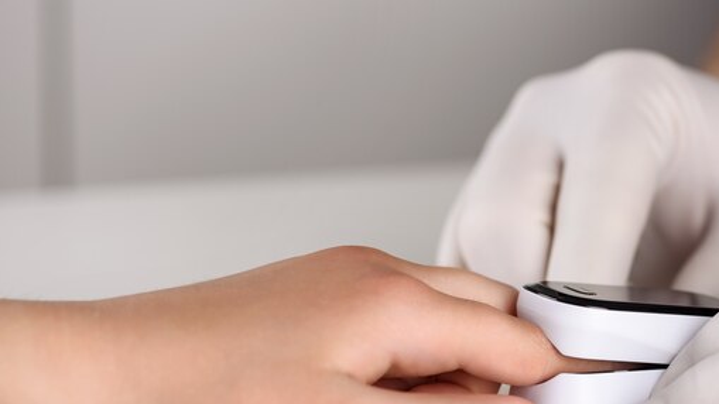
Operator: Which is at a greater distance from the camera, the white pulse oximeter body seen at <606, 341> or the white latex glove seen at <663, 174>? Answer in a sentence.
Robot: Checking the white pulse oximeter body seen at <606, 341> against the white latex glove seen at <663, 174>, the farther from the camera turns out to be the white latex glove.
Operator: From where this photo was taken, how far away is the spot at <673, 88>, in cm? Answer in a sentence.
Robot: The depth of the spot at <673, 88> is 63.9 centimetres.
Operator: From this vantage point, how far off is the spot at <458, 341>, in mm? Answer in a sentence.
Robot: The spot at <458, 341> lies at roughly 461 millimetres from the camera.
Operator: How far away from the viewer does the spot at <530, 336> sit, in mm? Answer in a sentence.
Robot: The spot at <530, 336> appears at a camera distance of 472 millimetres.
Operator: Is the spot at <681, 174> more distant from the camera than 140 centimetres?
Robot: nope
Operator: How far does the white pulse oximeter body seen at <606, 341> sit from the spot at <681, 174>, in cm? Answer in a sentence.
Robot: A string stretched from the spot at <681, 174> to the white pulse oximeter body seen at <606, 341> would measure 17.3 centimetres.
